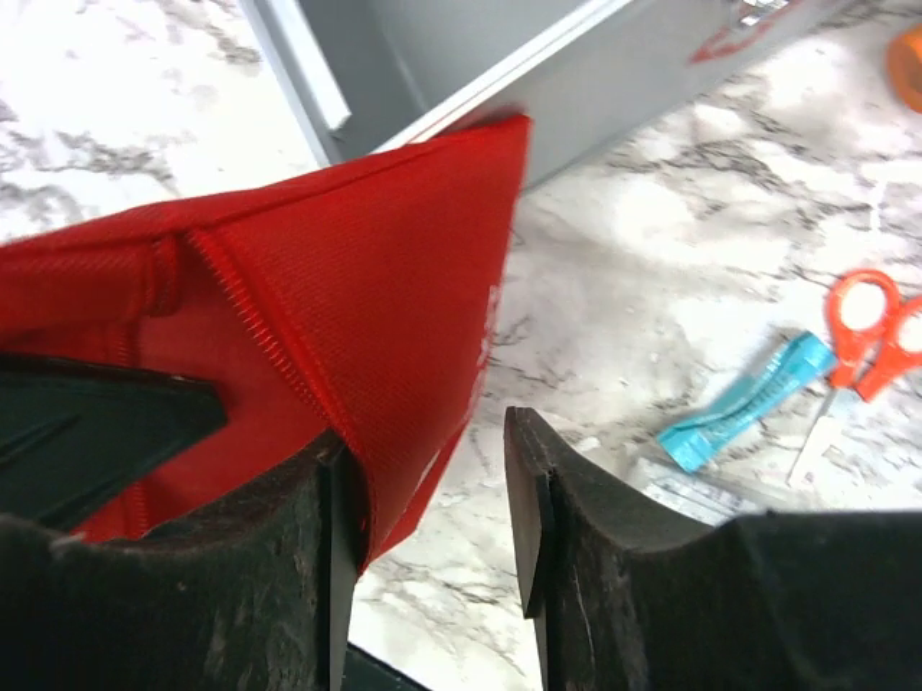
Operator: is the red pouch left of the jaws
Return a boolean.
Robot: true
